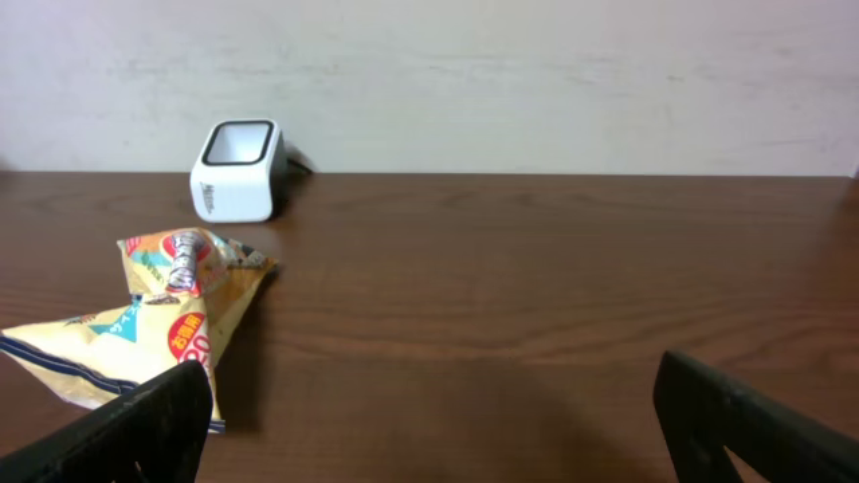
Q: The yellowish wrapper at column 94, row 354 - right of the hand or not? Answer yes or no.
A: no
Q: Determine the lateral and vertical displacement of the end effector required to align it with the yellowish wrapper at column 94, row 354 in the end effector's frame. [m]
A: Go 0.174 m to the left and 0.078 m down.
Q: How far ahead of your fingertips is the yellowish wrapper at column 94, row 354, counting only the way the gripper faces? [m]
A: Around 0.107 m to go.
